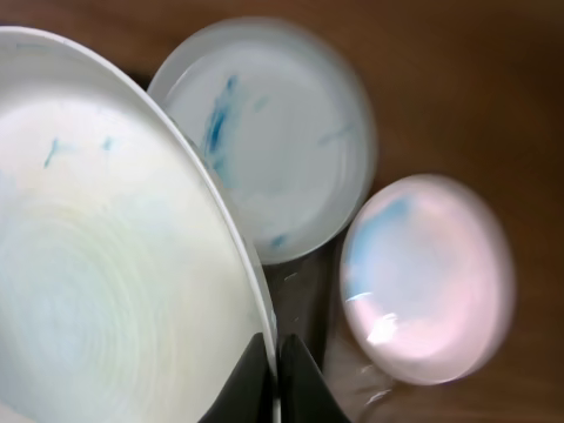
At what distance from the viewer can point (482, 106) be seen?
434 millimetres

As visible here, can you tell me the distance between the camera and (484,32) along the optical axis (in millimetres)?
458

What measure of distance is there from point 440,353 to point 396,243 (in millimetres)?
106

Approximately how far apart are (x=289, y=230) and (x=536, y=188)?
318 mm

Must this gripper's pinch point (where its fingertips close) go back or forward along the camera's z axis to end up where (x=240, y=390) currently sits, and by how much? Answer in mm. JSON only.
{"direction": "back", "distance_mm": 30}

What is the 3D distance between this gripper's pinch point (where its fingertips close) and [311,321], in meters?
0.23

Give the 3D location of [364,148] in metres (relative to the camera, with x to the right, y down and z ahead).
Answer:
(0.074, -0.056, 0.341)

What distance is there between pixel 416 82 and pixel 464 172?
0.11 meters

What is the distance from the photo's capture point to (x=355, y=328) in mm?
325

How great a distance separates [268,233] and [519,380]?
0.992 feet

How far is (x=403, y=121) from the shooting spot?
38.9 cm

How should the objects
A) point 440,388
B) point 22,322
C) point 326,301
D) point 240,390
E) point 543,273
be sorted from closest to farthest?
point 240,390
point 22,322
point 326,301
point 440,388
point 543,273

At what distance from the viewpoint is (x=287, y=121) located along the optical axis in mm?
318

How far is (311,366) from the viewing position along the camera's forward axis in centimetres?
7.4

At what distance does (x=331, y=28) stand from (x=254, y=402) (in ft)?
1.26

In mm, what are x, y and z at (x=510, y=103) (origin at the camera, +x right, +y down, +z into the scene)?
(271, -128, 452)

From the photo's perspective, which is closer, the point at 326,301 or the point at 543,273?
the point at 326,301

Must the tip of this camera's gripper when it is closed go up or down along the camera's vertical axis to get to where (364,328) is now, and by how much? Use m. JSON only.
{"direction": "down", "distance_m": 0.065}

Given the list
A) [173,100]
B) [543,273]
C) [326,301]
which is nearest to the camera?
[173,100]

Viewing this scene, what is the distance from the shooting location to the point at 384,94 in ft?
1.27

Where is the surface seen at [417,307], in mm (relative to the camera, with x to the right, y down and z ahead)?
(123, 87, 348)

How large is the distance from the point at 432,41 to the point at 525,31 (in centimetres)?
16.1

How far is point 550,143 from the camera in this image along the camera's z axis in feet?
1.53

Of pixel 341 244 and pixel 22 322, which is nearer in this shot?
pixel 22 322

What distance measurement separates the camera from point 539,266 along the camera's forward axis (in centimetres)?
42.3

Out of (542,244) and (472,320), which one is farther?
(542,244)

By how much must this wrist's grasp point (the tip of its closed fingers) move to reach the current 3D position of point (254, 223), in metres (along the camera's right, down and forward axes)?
(-0.021, -0.025, 0.212)
